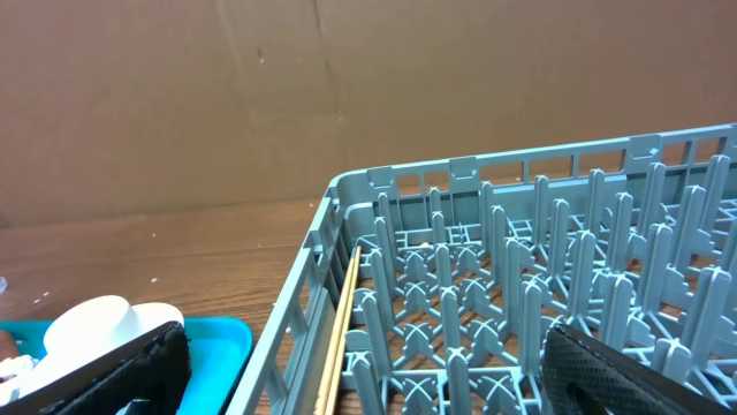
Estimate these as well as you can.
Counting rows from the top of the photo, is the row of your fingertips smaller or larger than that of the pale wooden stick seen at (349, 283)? Larger
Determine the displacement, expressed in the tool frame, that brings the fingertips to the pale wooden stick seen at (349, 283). 17 millimeters left / 150 millimeters down / 232 millimeters forward
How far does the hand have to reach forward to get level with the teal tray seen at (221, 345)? 204 millimeters
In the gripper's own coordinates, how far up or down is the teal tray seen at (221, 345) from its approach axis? 206 millimeters down
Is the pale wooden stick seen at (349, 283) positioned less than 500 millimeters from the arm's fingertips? Yes
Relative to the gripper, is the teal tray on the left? Yes
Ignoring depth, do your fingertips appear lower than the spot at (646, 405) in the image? No
